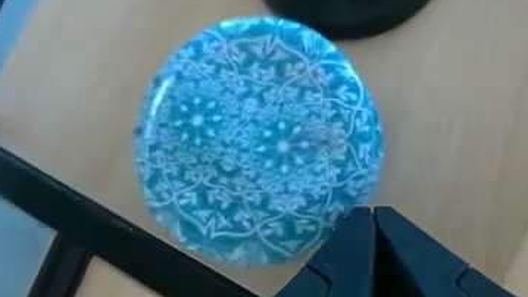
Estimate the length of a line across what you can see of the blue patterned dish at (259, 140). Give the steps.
Real size ~ 6.0 cm
Edge pixels: (160, 224), (346, 59)
Size in pixels = sqrt((346 - 160)**2 + (224 - 59)**2) = 249 px
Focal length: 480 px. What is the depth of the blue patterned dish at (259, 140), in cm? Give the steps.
Depth = focal length * real size / size in pixels = 480 * 6.0 / 249 = 11.6 cm
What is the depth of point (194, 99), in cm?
11.6
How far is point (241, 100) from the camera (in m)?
0.114
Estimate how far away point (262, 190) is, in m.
0.109
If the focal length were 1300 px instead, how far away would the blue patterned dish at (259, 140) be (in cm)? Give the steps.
Depth = focal length * real size / size in pixels = 1300 * 6.0 / 249 = 31.3 cm
